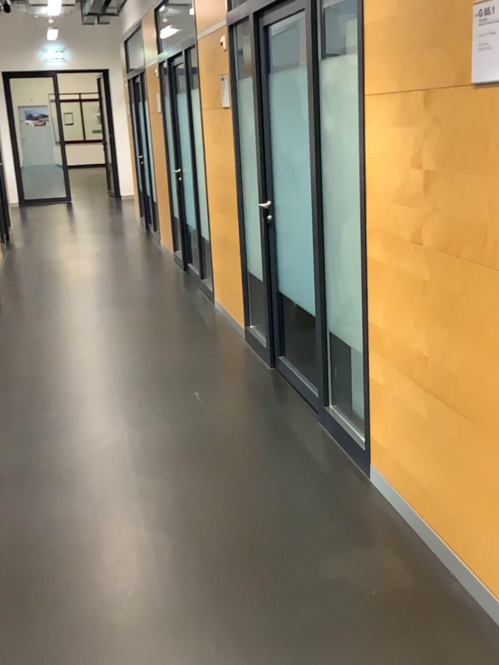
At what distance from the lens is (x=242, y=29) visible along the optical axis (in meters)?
4.69

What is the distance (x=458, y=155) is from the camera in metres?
2.21

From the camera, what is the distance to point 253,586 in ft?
8.41

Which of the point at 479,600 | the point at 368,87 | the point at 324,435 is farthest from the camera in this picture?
the point at 324,435

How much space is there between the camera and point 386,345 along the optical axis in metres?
2.87

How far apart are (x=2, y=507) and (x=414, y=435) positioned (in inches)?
65.9

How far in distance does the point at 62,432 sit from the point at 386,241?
1.97 metres

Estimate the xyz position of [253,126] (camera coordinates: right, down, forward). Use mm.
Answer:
(24, -1301, 4757)

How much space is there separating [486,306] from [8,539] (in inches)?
76.4

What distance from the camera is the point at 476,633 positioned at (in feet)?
7.47

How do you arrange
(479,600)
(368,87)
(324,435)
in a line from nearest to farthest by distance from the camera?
(479,600) → (368,87) → (324,435)

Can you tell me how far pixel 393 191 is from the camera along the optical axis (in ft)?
8.71

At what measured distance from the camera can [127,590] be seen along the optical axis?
259cm

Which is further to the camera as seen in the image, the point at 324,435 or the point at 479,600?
the point at 324,435

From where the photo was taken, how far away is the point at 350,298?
3.36 m

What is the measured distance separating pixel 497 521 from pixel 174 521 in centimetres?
128

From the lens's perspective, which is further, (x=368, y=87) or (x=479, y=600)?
(x=368, y=87)

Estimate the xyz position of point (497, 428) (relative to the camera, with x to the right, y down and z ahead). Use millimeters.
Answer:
(704, 272, 2153)

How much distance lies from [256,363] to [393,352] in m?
1.97

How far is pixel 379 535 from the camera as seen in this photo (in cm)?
281

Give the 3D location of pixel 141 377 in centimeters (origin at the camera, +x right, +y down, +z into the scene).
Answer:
(-63, 27, 456)

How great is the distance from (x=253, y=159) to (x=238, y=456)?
211 centimetres
